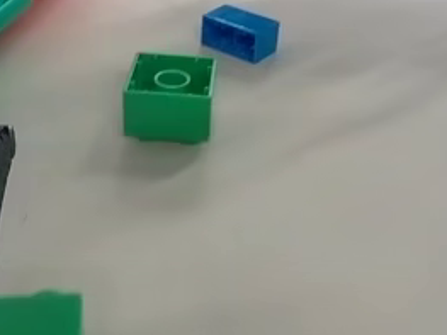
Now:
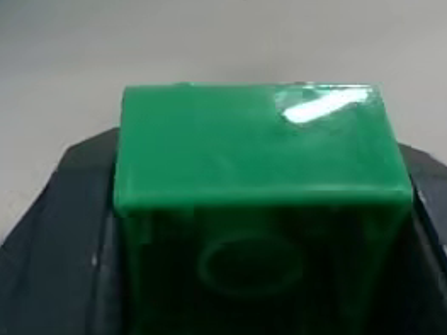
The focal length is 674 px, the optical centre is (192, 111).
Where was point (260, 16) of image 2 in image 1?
[40, 235]
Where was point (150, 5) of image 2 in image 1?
out of view
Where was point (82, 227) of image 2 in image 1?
on the gripper
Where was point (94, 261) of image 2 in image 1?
on the gripper
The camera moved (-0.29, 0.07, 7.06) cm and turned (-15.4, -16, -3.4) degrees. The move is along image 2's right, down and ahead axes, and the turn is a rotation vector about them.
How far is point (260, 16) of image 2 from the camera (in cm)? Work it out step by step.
Match in image 1: (40, 235)
Lens distortion: small
With the camera's turn undone = (40, 235) rotated by (15.4, 16, 3.4) degrees = (231, 47)
Parallax in y = 47 - 16 = 31 px
Pixels from centre = 47 - 111 = -64 px
Depth = (focal length * move down - pixels from centre * move ahead) / parallax = (674 * 0.07 - (-64) * 7.06) / 31 = (47.18 - (-451.84)) / 31 = 499.02 / 31 = 16.1 cm
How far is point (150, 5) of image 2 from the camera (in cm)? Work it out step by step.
Match in image 1: out of view, so can't triangulate
Depth ≈ 15.8 cm
